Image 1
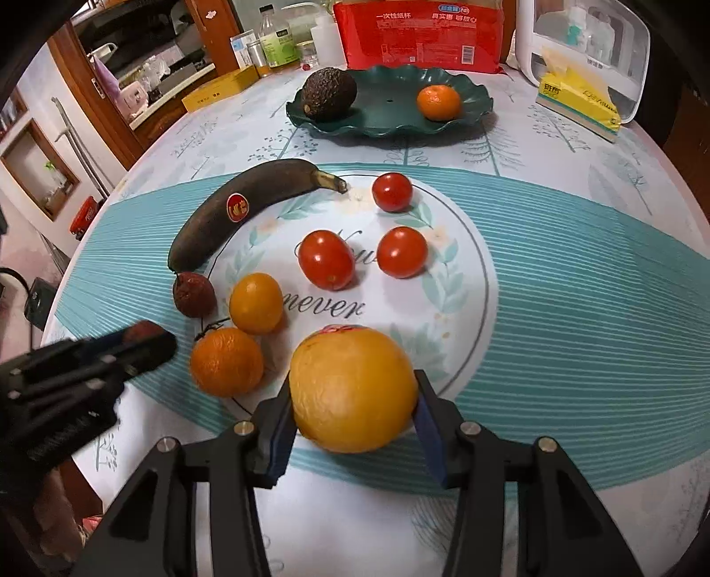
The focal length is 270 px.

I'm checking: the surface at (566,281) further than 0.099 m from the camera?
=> yes
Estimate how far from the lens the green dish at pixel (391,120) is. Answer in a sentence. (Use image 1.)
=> That's 0.235 m.
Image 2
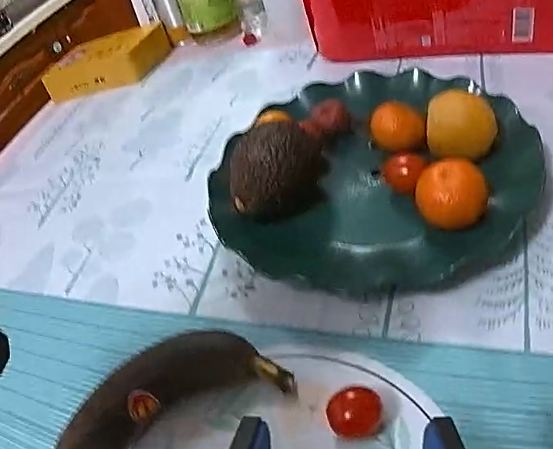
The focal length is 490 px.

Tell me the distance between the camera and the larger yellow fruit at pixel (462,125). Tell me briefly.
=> 0.313 m, roughly.
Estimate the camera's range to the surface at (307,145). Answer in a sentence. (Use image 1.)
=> Its depth is about 0.242 m.
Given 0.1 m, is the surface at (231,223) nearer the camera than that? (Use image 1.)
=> no
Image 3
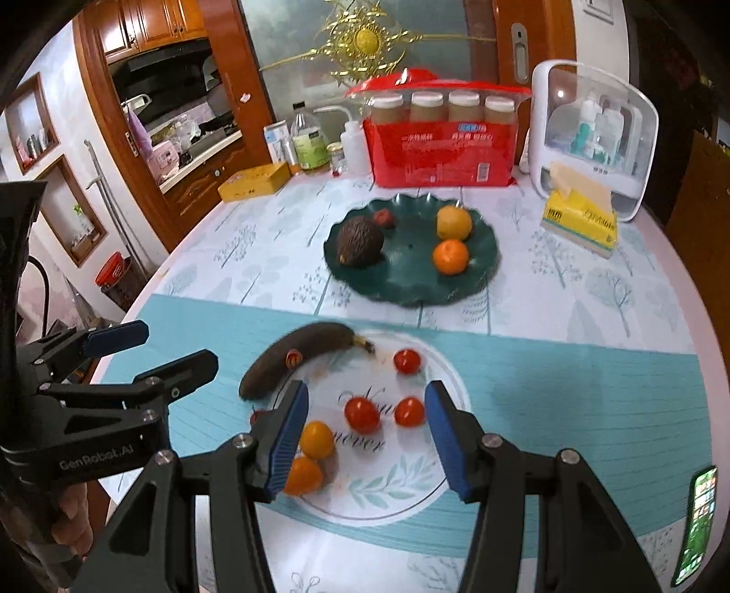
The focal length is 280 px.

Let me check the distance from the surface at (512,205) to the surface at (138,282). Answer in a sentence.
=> My estimate is 1.625 m.
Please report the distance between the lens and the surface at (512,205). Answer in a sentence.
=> It's roughly 0.432 m from the lens.
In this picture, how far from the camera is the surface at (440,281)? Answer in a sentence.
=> I'd estimate 0.336 m.
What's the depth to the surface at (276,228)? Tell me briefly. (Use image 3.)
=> Close to 0.496 m.
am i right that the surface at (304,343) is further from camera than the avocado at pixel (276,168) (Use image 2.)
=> no
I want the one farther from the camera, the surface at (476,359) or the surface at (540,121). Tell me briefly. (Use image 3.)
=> The surface at (540,121), I'd say.
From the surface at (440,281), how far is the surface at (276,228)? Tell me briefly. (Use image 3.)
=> 0.332 m
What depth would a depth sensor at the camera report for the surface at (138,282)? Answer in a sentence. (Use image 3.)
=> It's roughly 1.113 m from the lens.
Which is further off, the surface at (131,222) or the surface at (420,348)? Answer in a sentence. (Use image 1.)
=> I think the surface at (131,222).
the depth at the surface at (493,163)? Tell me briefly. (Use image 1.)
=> 0.193 m.
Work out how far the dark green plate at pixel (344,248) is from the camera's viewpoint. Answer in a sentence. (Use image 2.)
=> It's about 0.309 m away.
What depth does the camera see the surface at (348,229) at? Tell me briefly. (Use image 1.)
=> About 0.181 m from the camera.
